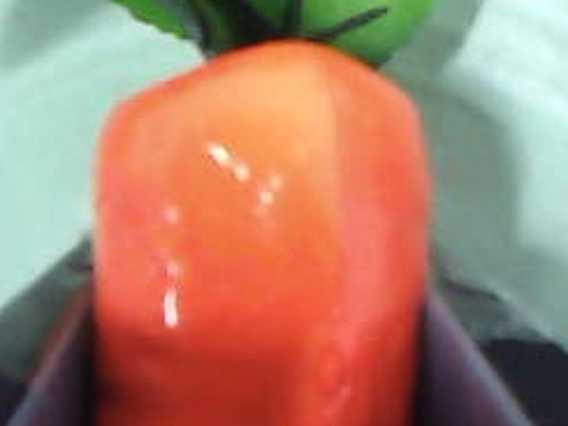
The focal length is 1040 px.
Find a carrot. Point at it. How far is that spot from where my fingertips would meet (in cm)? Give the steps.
Where the fingertips would meet: pixel (256, 260), depth ~ 13.4 cm
Carrot: pixel (263, 184), depth ~ 10.0 cm
Ahead = object depth - fingertip depth = 10.0 - 13.4 = -3.4 cm
Right of the fingertips ~ 0.1 cm
Down from the fingertips ~ -1.4 cm
Straight-line distance = sqrt(ahead**2 + right**2 + down**2) = sqrt((-3.4)**2 + 0.1**2 + (-1.4)**2) = 3.7 cm
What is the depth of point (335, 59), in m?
0.11
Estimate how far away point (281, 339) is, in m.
0.10
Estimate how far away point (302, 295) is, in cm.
9.7
